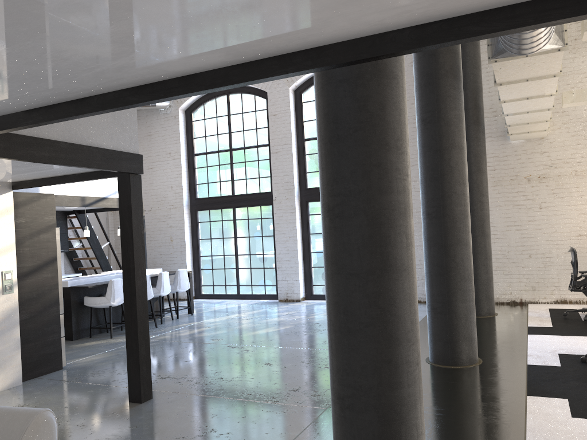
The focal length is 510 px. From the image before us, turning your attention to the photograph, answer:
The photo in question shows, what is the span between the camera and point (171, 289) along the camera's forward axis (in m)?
9.77

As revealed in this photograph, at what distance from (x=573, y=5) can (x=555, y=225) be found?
8.39 m

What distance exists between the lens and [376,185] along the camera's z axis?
271 cm

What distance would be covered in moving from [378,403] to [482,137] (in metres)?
6.71

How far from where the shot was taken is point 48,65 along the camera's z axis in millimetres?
2059

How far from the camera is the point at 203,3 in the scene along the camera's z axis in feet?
5.20

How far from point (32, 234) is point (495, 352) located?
5.67 m

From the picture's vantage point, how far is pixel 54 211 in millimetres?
6323

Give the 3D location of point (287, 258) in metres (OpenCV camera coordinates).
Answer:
(-0.13, 0.68, 11.35)

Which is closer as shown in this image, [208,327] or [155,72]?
[155,72]

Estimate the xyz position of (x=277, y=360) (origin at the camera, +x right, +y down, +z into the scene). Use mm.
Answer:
(-193, 1616, 6208)

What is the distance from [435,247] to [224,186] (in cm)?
764

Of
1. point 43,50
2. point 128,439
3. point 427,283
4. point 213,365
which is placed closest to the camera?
point 43,50

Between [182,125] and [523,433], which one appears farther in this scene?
[182,125]

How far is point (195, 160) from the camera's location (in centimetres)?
1273

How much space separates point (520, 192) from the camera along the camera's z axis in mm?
9318

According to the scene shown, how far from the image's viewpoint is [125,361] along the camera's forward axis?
21.5ft

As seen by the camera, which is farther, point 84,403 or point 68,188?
point 68,188

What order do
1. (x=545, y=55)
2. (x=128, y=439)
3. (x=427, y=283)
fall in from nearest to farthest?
1. (x=128, y=439)
2. (x=545, y=55)
3. (x=427, y=283)

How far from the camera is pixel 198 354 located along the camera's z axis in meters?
6.70

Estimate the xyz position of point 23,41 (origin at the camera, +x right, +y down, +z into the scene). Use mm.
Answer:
(-959, -661, 1803)

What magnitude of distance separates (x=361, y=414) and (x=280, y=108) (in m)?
9.39

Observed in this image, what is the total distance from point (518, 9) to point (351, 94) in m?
1.11
